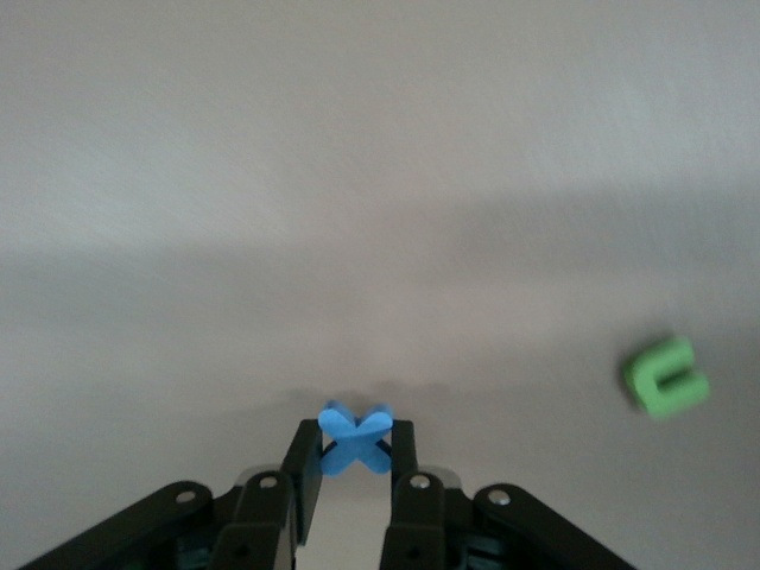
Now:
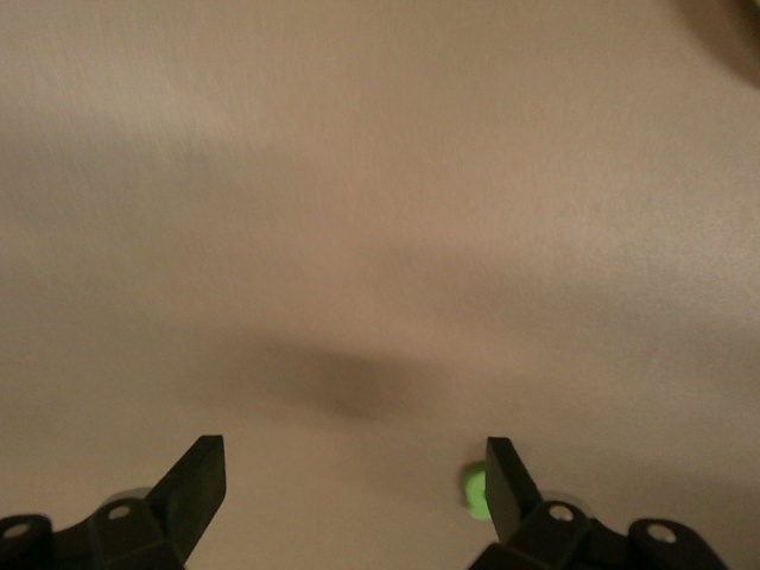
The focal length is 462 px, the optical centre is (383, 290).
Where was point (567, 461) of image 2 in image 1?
[741, 311]
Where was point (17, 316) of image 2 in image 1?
[92, 367]
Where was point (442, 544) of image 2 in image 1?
[628, 460]
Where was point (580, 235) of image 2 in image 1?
[658, 40]
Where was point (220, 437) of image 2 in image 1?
on the gripper
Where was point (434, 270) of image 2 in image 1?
[504, 147]
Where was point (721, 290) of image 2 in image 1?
out of view
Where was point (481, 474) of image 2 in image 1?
[646, 358]
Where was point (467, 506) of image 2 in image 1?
[637, 407]
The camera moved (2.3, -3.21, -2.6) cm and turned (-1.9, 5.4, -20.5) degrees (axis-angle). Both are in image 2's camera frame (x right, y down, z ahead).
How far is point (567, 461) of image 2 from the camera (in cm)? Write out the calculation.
Same point in image 1: (741, 311)
Lens distortion: small
With the camera's turn undone = (741, 311) rotated by (1.9, -5.4, 20.5) degrees = (650, 403)
Shift in x = 650 - 567 = 83 px
Pixels from centre = 650 - 383 = 267 px
Depth = (focal length · move right - pixels from centre · move ahead) / shift = (462 · 2.3 - 267 · (-2.6)) / 83 = (1062.6 - (-694.2)) / 83 = 1756.8 / 83 = 21.2 cm
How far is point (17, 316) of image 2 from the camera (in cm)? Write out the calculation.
Same point in image 1: (92, 367)
Lens distortion: small
With the camera's turn undone = (92, 367) rotated by (1.9, -5.4, 20.5) degrees = (22, 235)
Shift in y = 235 - 316 = -81 px
Pixels from centre = 235 - 290 = -55 px
Depth = (focal length · move down - pixels from centre · move ahead) / shift = (462 · (-3.21) - (-55) · (-2.6)) / (-81) = (-1483.02 - 143) / (-81) = -1626.02 / (-81) = 20.1 cm
